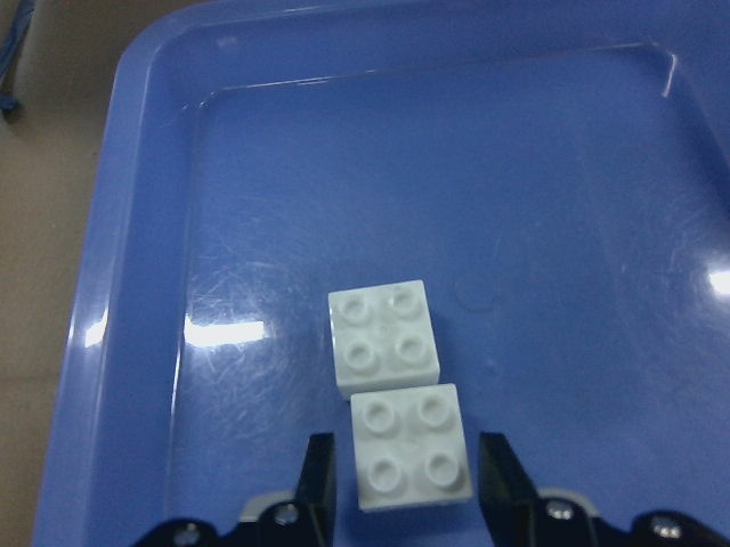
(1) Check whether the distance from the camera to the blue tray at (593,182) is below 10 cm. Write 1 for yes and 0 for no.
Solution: 0
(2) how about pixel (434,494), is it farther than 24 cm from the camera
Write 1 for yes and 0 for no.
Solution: 0
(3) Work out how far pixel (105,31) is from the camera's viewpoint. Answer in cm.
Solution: 27.6 cm
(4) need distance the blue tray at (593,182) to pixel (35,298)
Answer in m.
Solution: 0.224 m
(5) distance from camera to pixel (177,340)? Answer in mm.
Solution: 192 mm
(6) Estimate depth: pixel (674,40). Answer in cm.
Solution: 23.5 cm
